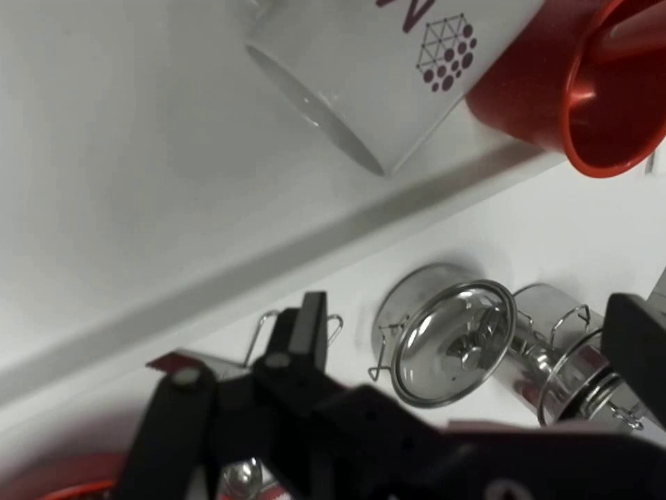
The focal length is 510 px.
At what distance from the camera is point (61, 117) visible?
8.29 inches

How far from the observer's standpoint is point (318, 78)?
18.2 cm

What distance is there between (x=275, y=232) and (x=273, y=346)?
0.482 ft

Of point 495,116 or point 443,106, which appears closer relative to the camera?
point 443,106

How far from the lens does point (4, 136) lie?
206mm

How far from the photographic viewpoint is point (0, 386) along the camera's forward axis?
0.241 m

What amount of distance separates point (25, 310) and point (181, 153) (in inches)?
3.88

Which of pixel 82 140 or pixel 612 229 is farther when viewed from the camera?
pixel 612 229

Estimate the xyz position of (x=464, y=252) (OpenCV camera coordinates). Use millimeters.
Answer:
(92, 2, 351)

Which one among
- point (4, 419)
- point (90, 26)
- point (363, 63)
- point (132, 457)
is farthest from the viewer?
point (4, 419)

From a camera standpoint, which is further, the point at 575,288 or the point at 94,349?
the point at 575,288

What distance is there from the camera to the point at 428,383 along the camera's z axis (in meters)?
0.364

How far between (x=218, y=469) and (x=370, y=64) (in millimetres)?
139

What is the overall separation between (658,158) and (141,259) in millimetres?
388

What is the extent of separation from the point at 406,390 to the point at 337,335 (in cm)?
7.4

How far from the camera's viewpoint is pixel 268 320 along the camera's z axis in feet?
0.981

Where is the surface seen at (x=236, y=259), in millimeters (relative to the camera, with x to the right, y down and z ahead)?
(-50, 5, 270)

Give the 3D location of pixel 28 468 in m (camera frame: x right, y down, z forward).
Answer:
(-0.158, 0.114, 0.278)

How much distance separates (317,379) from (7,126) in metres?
0.171

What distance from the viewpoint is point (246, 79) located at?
0.766ft

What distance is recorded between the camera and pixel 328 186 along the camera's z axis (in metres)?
0.274

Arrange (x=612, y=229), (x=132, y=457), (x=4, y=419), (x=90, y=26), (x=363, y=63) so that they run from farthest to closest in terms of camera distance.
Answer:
(x=612, y=229) → (x=4, y=419) → (x=90, y=26) → (x=363, y=63) → (x=132, y=457)

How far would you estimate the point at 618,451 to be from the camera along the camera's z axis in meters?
0.089
